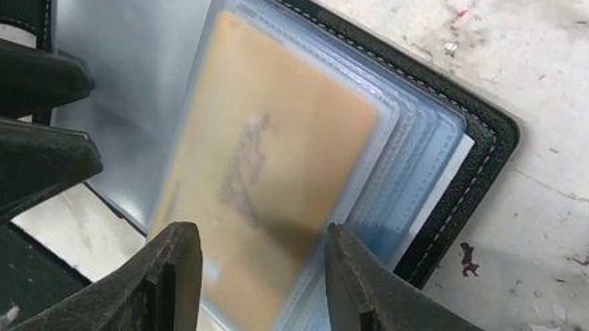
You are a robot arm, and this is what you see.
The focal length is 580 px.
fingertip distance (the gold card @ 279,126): 29 millimeters
